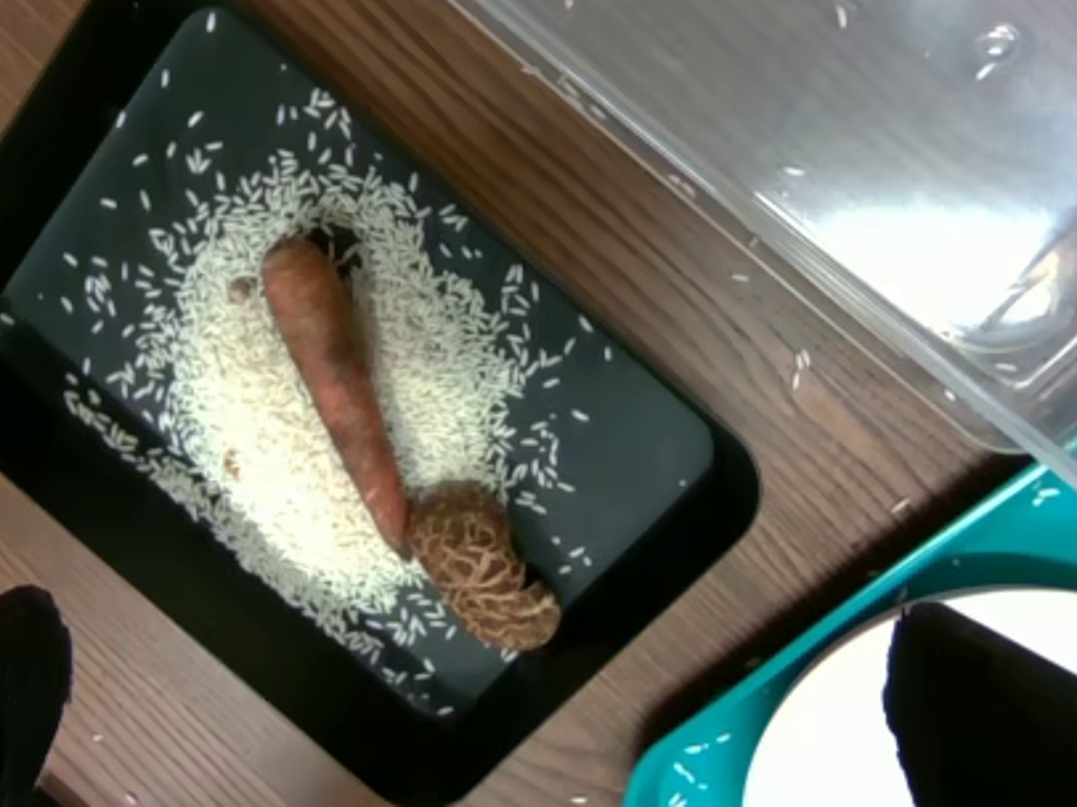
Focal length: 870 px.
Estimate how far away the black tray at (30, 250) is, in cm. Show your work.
Real size ≈ 27.7 cm
Edges: (3, 137), (605, 663)
Size in the image = √((605 − 3)² + (663 − 137)²) = 799 px
Distance = focal length × real size ÷ size in the image = 870 × 27.7 ÷ 799 = 30.2 cm
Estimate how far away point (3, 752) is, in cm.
8.4
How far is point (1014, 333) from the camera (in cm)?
28.4
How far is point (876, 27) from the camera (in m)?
0.274
